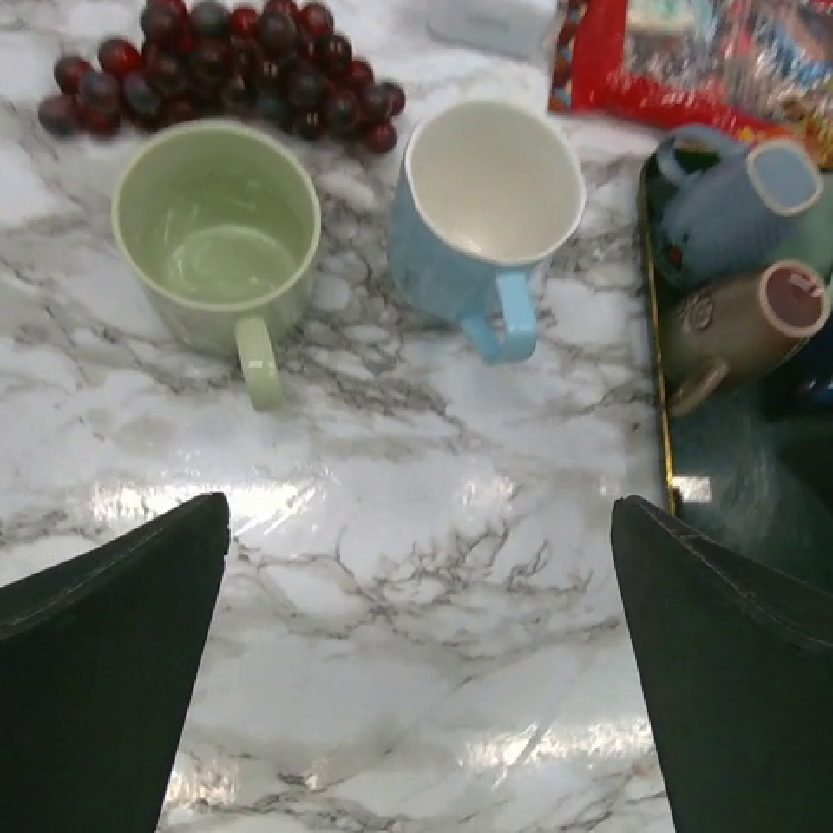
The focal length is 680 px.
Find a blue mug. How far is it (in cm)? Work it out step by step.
Location: (490, 191)
Endpoints: (445, 319), (520, 108)
Span in the image = sqrt((520 - 445)^2 + (319 - 108)^2) = 224 px
Real span ≈ 10.7 cm
Depth = focal length * real span / span in the image = 680 * 10.7 / 224 = 32.5 cm
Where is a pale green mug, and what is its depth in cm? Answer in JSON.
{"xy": [217, 224], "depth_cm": 37.1}
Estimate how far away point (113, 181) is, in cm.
37.2
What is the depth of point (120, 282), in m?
0.36
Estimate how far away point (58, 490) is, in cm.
33.7
